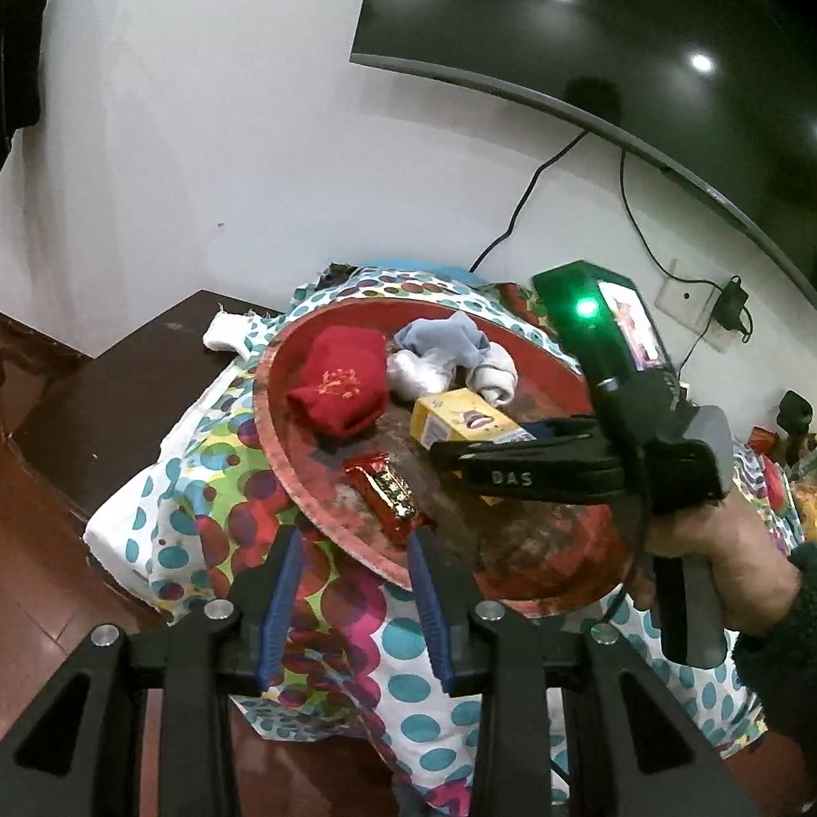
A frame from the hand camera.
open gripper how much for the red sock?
Around 66 mm, I'd say.
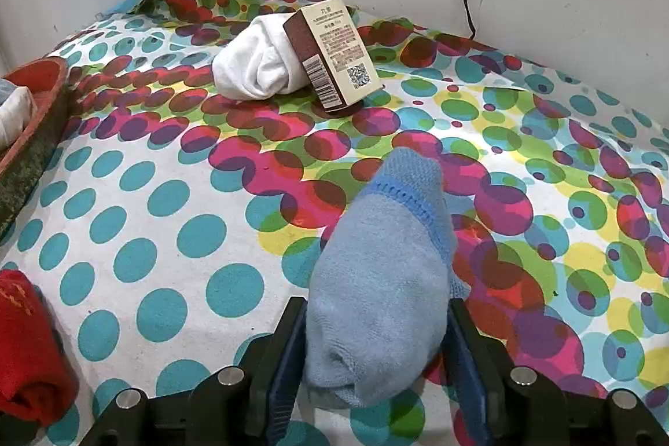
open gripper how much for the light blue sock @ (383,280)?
Around 36 mm, I'd say.
